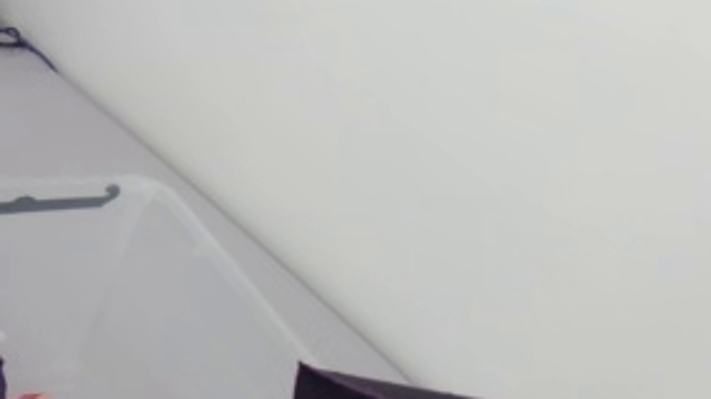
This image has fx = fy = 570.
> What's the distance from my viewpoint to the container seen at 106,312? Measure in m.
0.380
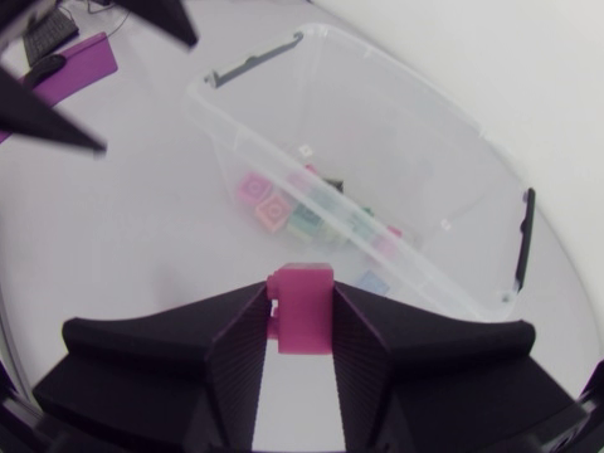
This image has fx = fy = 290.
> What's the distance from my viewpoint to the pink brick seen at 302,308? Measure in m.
0.097
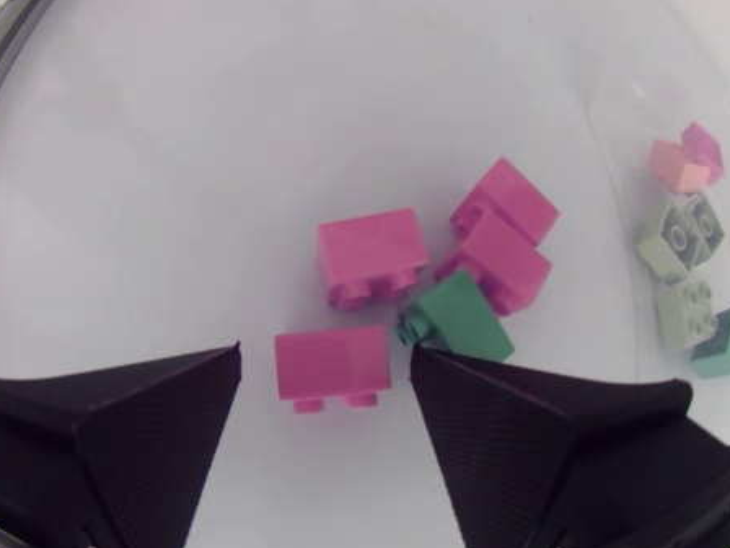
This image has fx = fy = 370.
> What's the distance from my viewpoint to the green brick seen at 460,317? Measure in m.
0.111
